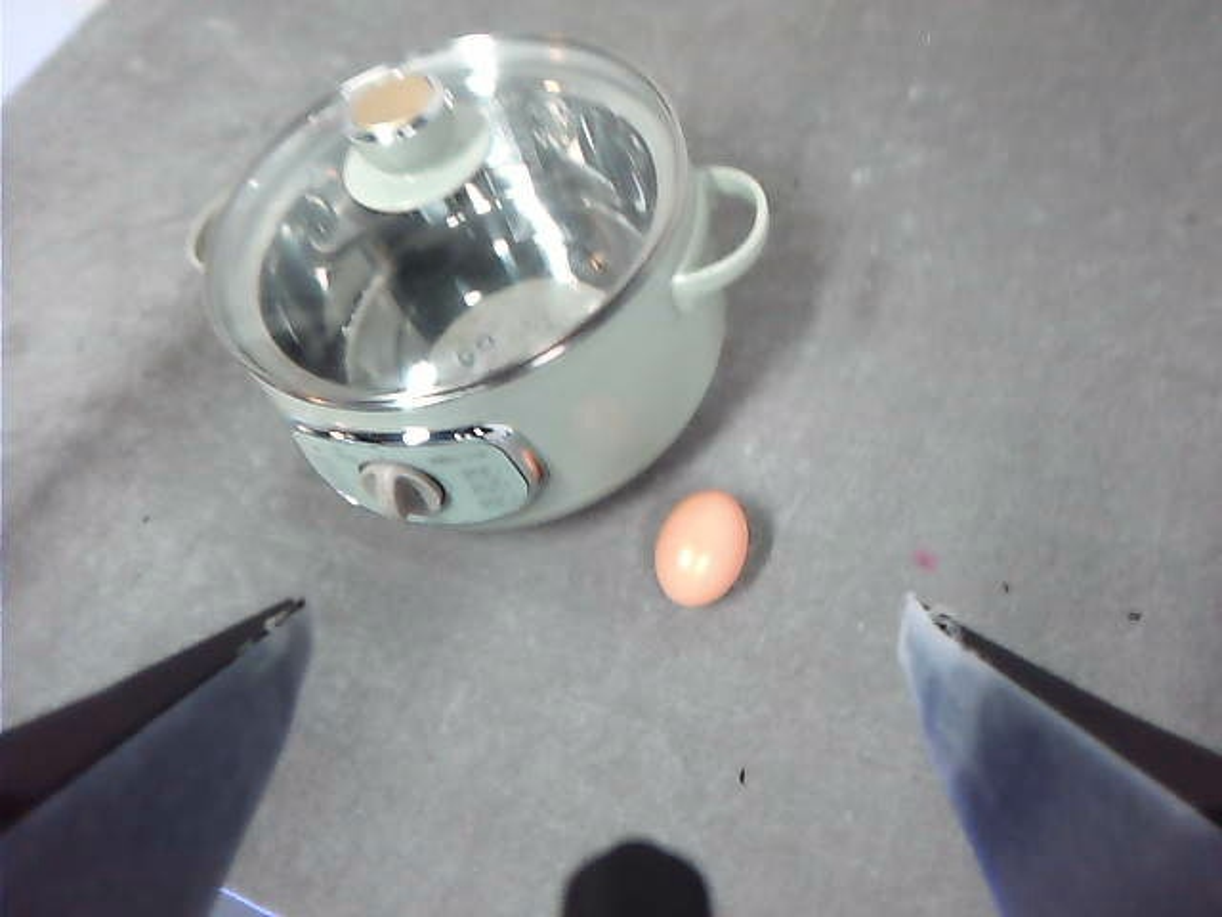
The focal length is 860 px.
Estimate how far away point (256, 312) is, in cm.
42.3
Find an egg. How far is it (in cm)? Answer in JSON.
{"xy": [701, 551], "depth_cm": 39.9}
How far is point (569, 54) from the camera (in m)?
0.439
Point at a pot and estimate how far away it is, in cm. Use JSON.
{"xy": [501, 325], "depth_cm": 51.1}
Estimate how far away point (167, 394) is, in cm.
58.2
